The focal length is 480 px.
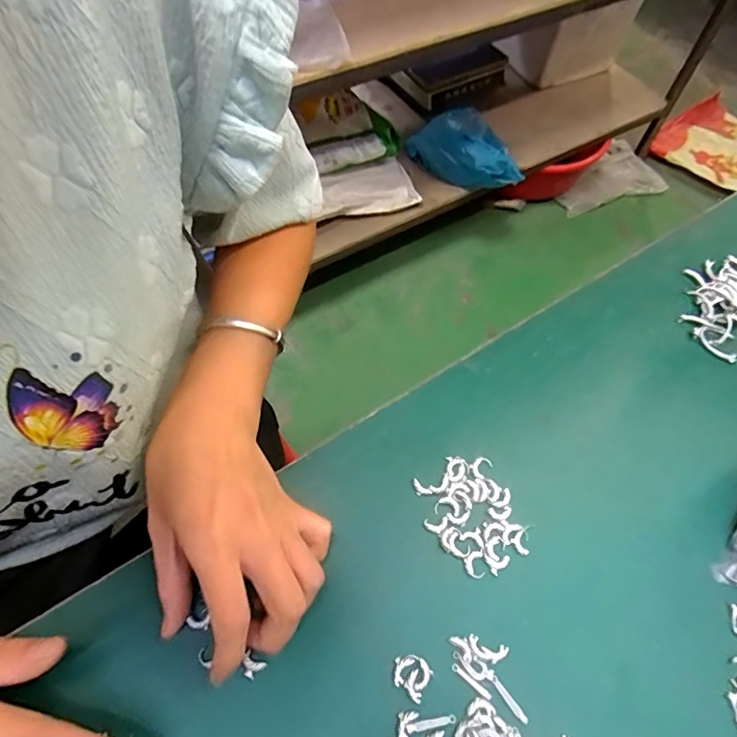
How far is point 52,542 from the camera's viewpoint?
11.85 inches

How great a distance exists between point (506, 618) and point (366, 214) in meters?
0.974

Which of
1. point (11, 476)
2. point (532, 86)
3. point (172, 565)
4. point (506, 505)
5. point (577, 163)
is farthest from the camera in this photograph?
point (532, 86)

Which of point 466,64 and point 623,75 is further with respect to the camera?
point 623,75

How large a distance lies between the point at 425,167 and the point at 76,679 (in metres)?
1.207

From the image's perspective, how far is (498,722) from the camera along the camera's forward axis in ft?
0.778

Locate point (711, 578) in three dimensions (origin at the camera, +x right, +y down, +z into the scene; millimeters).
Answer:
(200, 123, 279)

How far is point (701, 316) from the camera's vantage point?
0.363 metres

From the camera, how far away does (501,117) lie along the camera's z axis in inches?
54.37

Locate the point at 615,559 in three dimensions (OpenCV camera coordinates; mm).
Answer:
(145, 112, 280)

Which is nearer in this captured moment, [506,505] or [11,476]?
[11,476]

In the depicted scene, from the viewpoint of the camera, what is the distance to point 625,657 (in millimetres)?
257

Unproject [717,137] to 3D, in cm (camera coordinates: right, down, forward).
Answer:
(113.2, -75.0, 154.9)

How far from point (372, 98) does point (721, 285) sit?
1281 mm

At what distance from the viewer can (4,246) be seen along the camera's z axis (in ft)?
0.544

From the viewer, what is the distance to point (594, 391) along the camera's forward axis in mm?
333

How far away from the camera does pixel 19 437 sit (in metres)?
0.190

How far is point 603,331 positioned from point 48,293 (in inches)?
13.70

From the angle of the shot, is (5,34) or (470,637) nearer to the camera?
(5,34)

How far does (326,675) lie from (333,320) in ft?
3.435

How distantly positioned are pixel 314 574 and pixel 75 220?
0.614 feet

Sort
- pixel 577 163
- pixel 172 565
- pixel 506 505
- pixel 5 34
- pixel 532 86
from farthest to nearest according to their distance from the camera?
pixel 532 86 > pixel 577 163 > pixel 506 505 > pixel 172 565 > pixel 5 34

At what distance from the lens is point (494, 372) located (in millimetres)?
337
